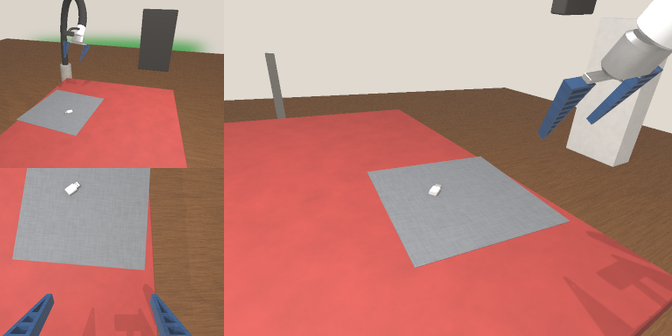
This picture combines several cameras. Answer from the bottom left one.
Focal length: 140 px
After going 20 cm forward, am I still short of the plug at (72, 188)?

Yes.

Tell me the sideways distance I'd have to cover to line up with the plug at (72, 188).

Left 0.091 m.

